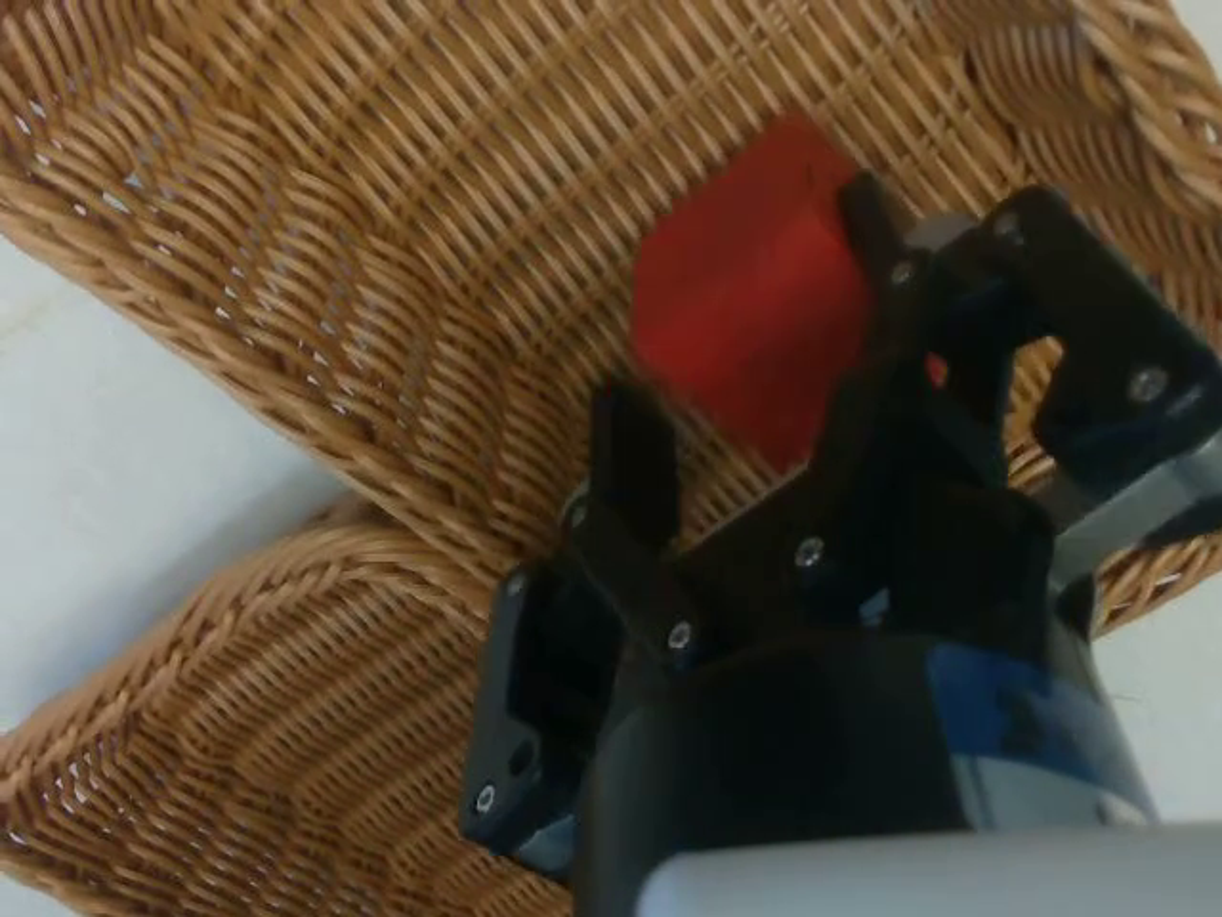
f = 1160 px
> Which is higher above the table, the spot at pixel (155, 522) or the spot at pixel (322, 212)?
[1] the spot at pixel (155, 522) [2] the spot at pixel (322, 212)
[2] the spot at pixel (322, 212)
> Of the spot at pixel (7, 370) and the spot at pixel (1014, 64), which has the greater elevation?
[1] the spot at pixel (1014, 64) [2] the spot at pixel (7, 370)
[1] the spot at pixel (1014, 64)
